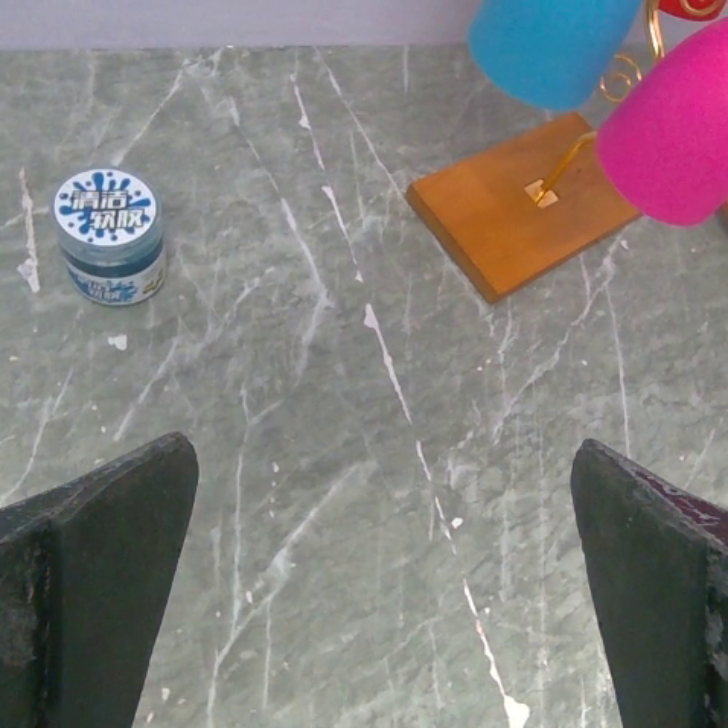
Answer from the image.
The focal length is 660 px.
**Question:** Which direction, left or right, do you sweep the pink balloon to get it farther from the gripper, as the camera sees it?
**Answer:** right

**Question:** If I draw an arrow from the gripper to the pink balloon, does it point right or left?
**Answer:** right

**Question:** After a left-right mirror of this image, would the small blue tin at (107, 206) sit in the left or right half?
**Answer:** right

